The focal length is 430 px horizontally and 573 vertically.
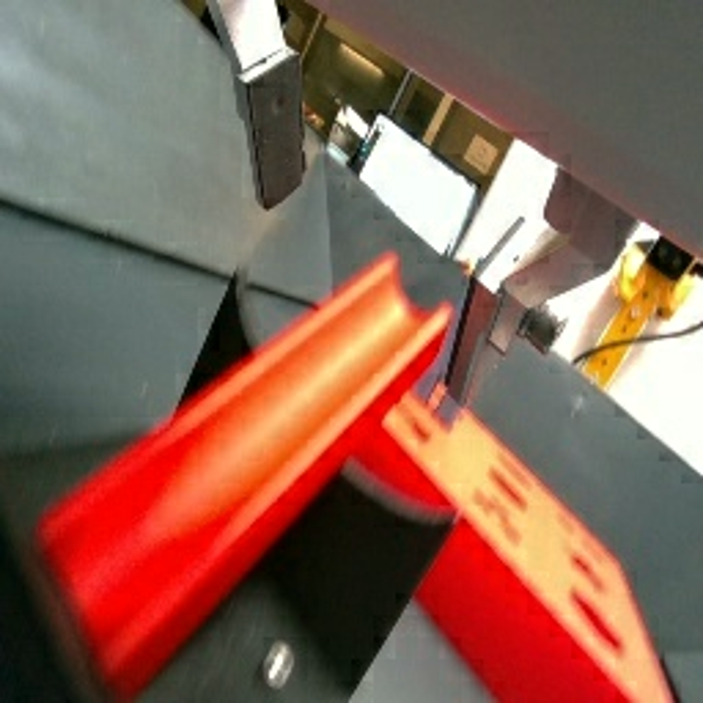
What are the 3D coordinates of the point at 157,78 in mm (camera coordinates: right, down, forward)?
(-169, -186, 386)

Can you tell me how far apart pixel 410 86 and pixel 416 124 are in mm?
347

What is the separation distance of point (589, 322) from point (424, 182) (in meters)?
2.04

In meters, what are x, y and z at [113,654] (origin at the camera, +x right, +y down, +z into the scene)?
(-0.053, 0.053, 0.099)

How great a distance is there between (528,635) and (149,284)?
0.30m

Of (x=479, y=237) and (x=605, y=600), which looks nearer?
(x=605, y=600)

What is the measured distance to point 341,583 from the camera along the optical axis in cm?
16.1

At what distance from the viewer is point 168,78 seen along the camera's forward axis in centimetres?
39.9

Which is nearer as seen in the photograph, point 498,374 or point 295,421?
point 295,421

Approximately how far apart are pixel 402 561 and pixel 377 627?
0.02 m

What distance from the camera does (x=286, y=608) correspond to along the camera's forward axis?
16.9 centimetres

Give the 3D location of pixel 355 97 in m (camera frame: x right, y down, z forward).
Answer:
(0.136, -2.164, 4.843)

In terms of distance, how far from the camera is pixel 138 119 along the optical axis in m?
0.36

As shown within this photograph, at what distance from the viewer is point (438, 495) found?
240mm

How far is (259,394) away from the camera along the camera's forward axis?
14.9 cm

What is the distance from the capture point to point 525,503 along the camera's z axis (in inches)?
12.97

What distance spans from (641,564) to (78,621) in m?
0.55

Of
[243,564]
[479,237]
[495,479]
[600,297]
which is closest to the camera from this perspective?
[243,564]

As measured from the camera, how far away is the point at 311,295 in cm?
59.0

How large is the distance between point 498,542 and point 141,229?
313mm

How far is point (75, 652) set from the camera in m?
0.10

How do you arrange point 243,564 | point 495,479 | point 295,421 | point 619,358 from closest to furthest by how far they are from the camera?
point 243,564
point 295,421
point 495,479
point 619,358

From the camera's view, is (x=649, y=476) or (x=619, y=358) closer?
(x=649, y=476)
